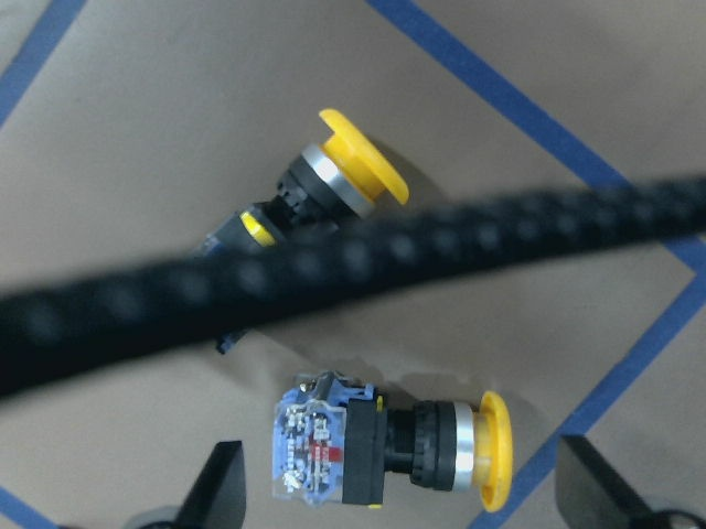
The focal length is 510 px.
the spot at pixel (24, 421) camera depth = 0.191 metres
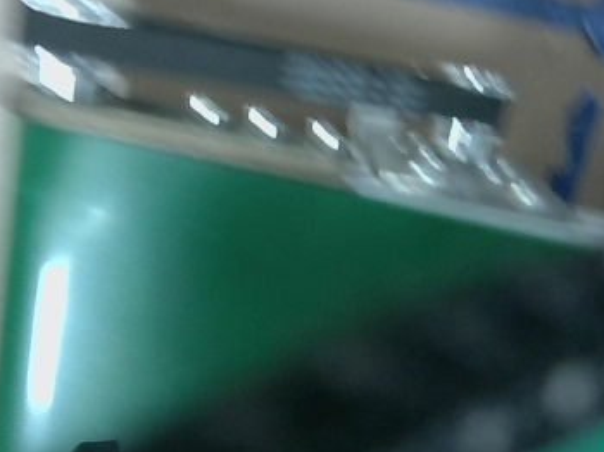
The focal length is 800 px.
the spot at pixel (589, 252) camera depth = 0.185 metres
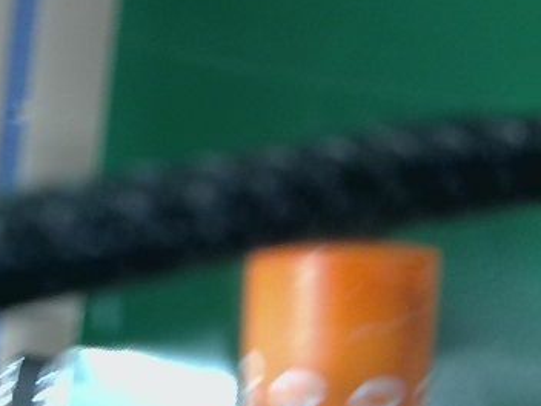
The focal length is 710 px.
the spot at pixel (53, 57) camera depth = 0.269 metres
